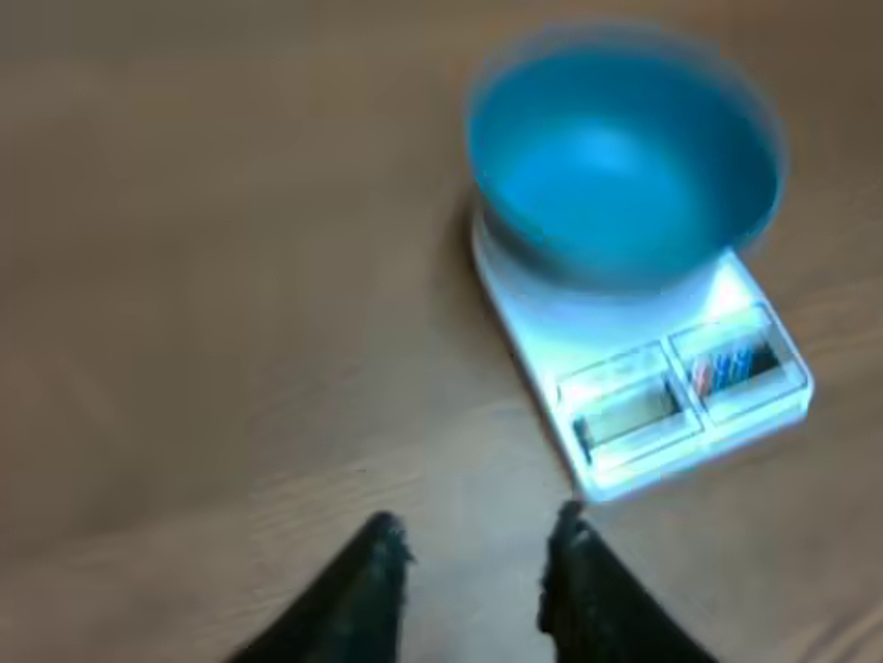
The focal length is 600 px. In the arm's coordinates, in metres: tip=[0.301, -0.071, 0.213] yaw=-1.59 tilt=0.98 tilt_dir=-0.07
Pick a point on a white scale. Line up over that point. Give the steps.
White scale: at (670, 376)
Where the gripper would land: (449, 631)
Error right in the picture ≈ 0.120 m
Error up in the picture ≈ 0.128 m
Picture right, in the arm's axes = (cos(yaw), sin(yaw)) = (cos(-1.59), sin(-1.59)) = (-0.019, -1.000)
Picture up, in the arm's axes = (-sin(yaw), cos(yaw)) = (1.000, -0.019)
Move = error right × picture right + error up × picture up = 0.120 × (-0.019, -1.000) + 0.128 × (1.000, -0.019) = (0.126, -0.122) m
Goal = tip + move = (0.301, -0.071) + (0.126, -0.122) = (0.427, -0.193) m
Length of the move = √(0.126² + (-0.122)²) = 0.175 m
Lined up before moving (within 0.02 m)? 0.175 ≥ 0.02, so no
